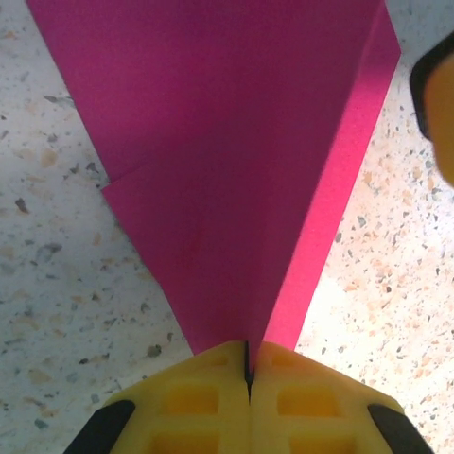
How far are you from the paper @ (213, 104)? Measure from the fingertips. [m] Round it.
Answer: roughly 0.07 m
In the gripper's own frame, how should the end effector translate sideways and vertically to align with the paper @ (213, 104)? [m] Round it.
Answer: left 0.01 m; up 0.06 m
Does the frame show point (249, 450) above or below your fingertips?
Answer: below
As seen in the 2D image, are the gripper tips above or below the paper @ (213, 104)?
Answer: below
